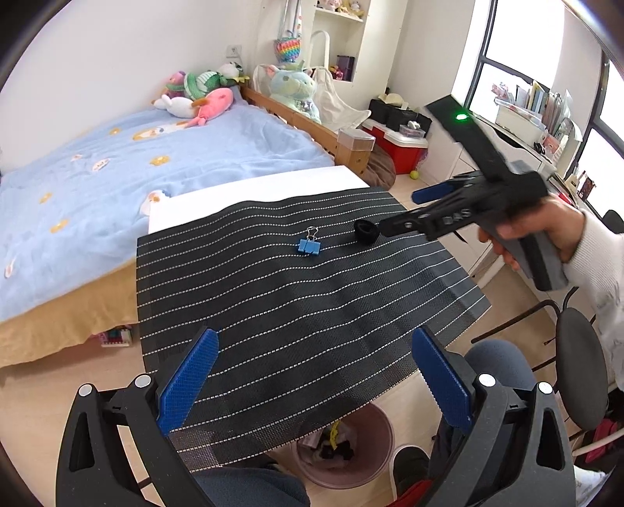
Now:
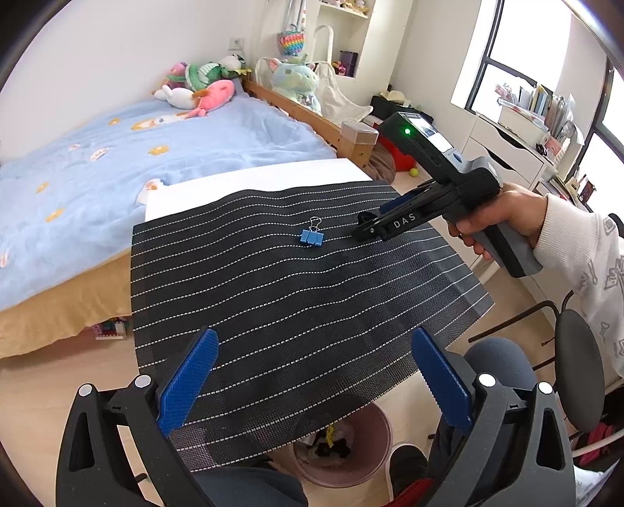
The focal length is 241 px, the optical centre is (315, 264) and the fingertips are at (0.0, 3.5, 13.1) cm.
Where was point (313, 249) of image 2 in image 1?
[311, 257]
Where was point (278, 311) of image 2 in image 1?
[277, 319]
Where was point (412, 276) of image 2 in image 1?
[408, 282]
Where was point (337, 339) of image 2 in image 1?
[334, 344]
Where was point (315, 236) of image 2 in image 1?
[312, 245]
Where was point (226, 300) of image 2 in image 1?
[228, 309]
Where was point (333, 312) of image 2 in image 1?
[330, 318]
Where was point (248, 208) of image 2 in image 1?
[248, 219]
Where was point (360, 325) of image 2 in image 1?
[356, 331]
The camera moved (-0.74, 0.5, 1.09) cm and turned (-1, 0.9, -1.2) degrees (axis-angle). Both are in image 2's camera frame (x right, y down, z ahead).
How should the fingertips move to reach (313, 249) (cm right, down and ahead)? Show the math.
Match in image 1: (311, 257)
Lens distortion: small
Without the rotation = (311, 257) rotated by (1, -0.9, 1.2) degrees = (307, 253)
Shift in x = 307 - 313 = -6 px, too small to triangulate
Estimated depth ~ 28.2 cm
Right of the camera = (x - centre x) * depth / focal length = (313 - 315) * 28.2 / 241 = -0.2 cm
Down from the camera = (y - centre y) * depth / focal length = (249 - 264) * 28.2 / 241 = -1.8 cm
From the fingertips = (right, down, depth) - fingertips = (-0.2, -1.8, 28.2) - (0.0, 3.5, 13.1) = (-0.2, -5.3, 15.1) cm
If I closed now, would that point be between the fingertips? no
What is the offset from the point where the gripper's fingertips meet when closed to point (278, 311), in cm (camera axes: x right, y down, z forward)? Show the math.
Match in image 1: (277, 319)
Lens distortion: small
Without the rotation = (277, 319) rotated by (1, -0.9, 1.2) degrees = (272, 314)
Shift in x = 272 - 278 = -6 px, too small to triangulate
Estimated depth ~ 21.9 cm
Right of the camera = (x - centre x) * depth / focal length = (278 - 315) * 21.9 / 241 = -3.4 cm
Down from the camera = (y - centre y) * depth / focal length = (311 - 264) * 21.9 / 241 = 4.3 cm
From the fingertips = (right, down, depth) - fingertips = (-3.4, 4.3, 21.9) - (0.0, 3.5, 13.1) = (-3.4, 0.8, 8.8) cm
If I closed now, would that point be between the fingertips? no
